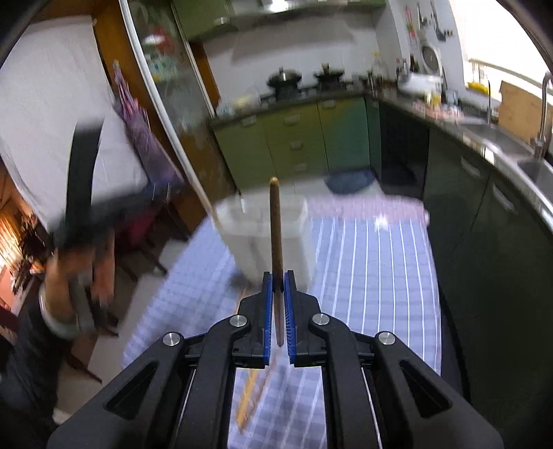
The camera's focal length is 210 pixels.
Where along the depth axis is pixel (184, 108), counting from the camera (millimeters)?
1242 millimeters
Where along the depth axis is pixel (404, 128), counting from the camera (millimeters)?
923 millimeters
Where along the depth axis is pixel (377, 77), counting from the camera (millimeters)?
1361 millimeters
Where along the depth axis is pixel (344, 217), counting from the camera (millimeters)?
487 millimeters
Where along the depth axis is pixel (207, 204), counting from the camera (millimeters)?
1406 millimeters
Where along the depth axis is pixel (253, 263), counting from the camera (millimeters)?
367 millimeters
